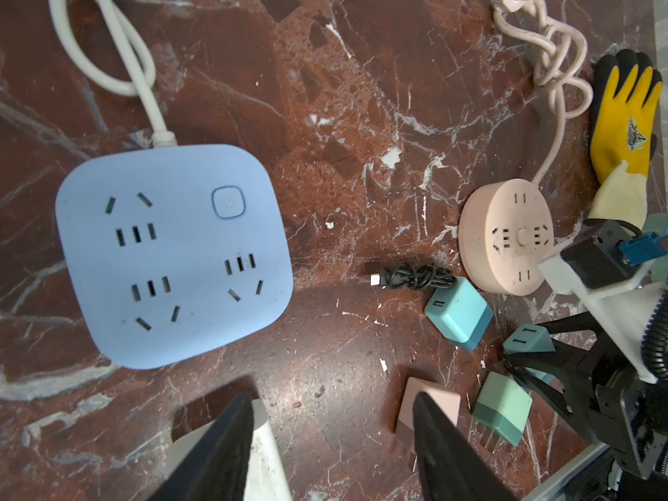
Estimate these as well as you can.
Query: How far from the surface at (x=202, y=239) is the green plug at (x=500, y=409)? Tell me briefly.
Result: It comes to 27 cm.
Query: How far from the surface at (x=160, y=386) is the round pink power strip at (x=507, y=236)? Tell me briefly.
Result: It comes to 28 cm.
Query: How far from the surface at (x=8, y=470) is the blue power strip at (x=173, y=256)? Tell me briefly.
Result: It comes to 12 cm.
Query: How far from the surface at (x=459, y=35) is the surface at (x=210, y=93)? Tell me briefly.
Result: It comes to 24 cm.
